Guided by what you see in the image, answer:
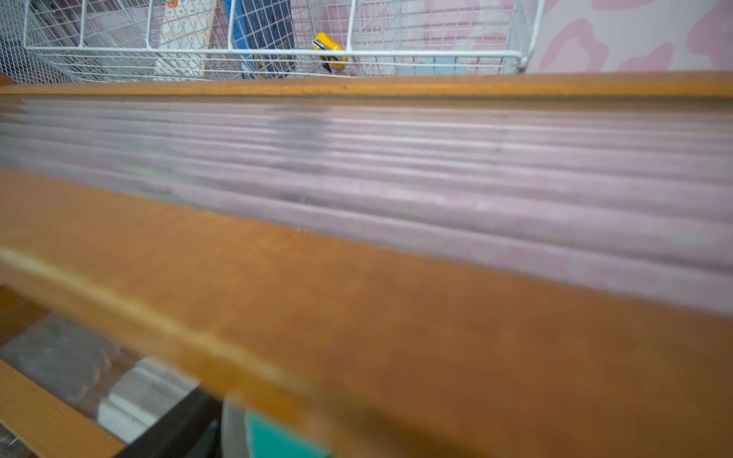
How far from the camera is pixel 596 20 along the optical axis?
0.248 m

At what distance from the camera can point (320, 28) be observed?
0.333 m

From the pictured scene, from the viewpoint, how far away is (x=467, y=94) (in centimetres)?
8.6

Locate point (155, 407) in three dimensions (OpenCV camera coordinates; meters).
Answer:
(-0.154, 0.122, 0.189)

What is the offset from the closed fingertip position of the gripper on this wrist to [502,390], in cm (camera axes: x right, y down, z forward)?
(1.2, -3.7, -7.2)

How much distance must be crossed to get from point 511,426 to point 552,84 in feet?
0.306

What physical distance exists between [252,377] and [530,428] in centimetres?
2.6

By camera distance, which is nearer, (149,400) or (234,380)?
(234,380)

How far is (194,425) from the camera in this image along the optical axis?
7.2 cm

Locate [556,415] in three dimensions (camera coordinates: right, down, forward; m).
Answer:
(0.016, 0.015, 0.022)

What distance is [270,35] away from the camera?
0.847 feet

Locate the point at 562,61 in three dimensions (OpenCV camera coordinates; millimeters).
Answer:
(213, -169, 274)

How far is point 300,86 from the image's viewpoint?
0.106 m

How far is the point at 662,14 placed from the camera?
0.231m

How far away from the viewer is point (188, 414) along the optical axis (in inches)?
2.77

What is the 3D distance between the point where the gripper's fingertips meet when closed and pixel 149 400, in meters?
0.202

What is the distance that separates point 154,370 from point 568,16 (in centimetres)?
48.6

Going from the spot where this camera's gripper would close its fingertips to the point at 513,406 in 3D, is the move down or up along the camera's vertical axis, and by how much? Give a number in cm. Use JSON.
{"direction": "up", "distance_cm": 3.6}

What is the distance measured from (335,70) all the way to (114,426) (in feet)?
0.992

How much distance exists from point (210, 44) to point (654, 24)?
441 millimetres

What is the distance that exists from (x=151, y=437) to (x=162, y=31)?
1.337 ft

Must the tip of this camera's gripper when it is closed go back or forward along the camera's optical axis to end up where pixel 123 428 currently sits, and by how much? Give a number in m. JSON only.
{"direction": "forward", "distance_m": 0.085}

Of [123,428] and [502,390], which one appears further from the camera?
[123,428]

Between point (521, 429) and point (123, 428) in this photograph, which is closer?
point (521, 429)

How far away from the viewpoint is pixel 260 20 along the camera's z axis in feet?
0.788
